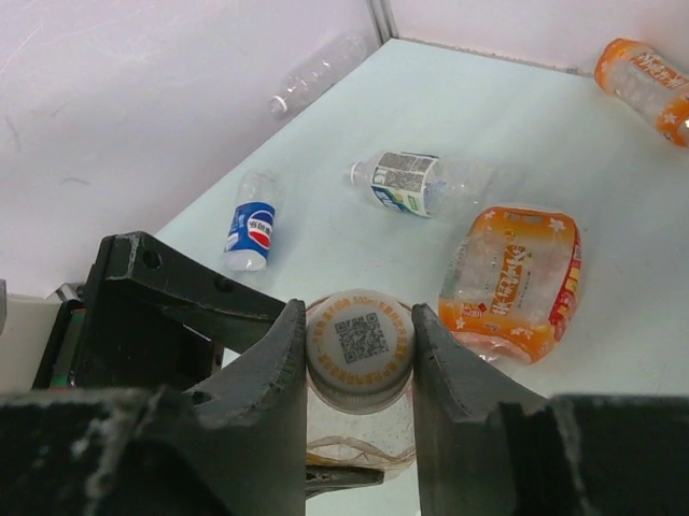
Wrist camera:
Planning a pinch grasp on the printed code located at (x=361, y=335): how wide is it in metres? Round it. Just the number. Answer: 0.01
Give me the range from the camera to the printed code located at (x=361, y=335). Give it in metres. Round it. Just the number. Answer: 0.12
